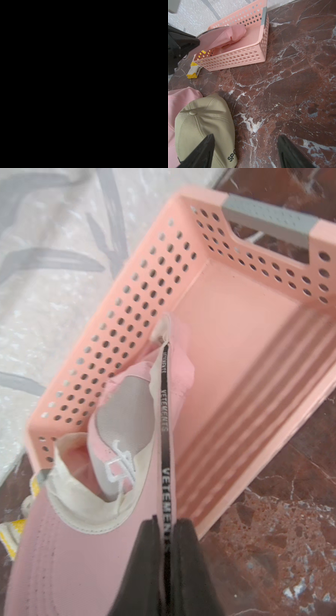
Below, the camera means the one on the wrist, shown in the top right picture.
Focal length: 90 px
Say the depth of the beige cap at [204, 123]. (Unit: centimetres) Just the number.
19.9
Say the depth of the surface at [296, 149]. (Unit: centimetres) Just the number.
7.3
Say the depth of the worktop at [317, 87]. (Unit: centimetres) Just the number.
22.4
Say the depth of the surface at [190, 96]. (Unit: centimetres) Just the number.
32.6
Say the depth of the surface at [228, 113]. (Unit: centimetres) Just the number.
24.4
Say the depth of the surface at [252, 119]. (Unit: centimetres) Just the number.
25.2
